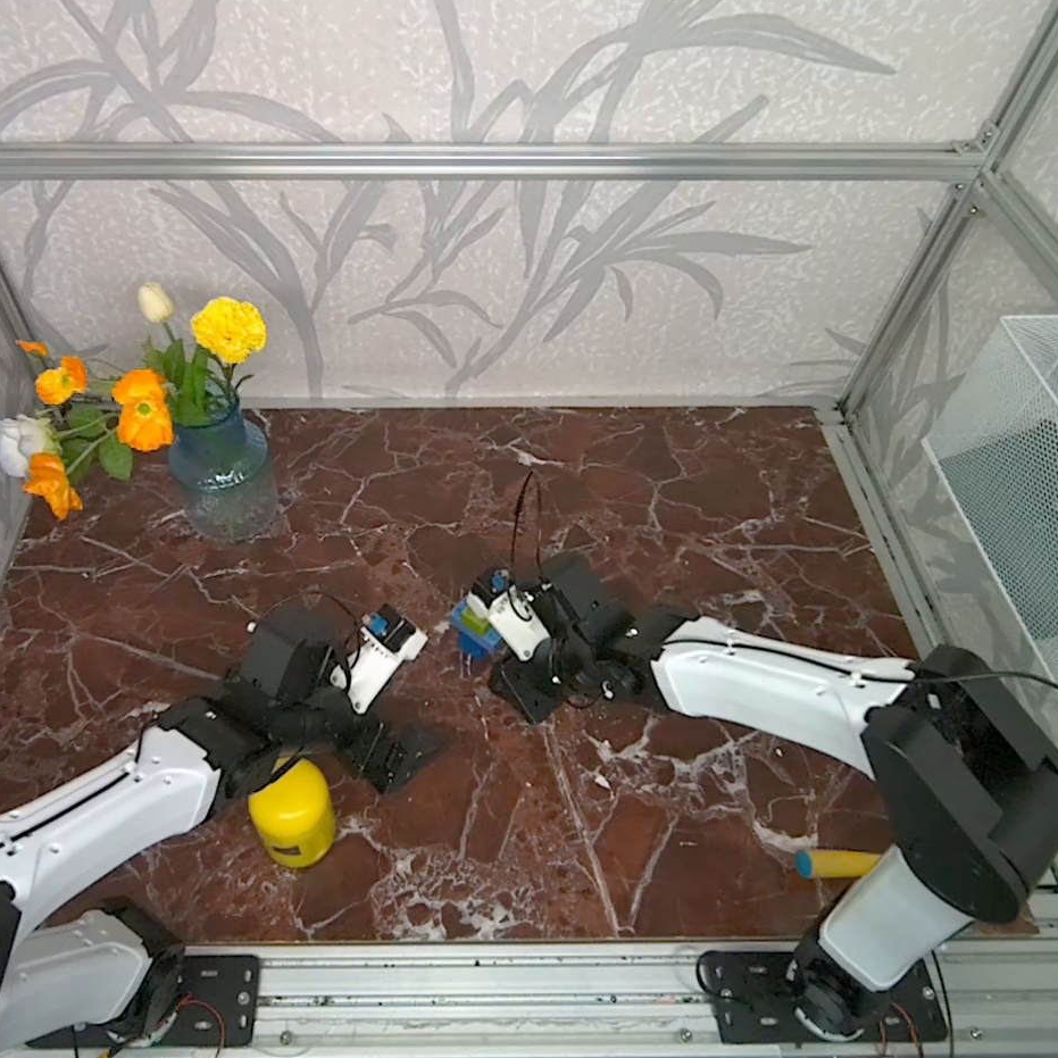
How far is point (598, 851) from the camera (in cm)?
83.8
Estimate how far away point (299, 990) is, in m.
0.770
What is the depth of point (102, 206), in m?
1.025
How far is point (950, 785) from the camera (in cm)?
45.8
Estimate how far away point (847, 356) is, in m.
1.215
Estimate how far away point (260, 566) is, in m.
1.064
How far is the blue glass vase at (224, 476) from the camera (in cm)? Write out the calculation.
Edge pixels: (178, 489), (269, 464)
Physical span ≈ 11.1 cm
Span in the image = √((269 - 178)² + (489 - 464)²) = 94 px
Focal length ≈ 840 px
Distance from the camera = focal length × physical span / span in the image = 840 × 11.1 / 94 = 99.2 cm
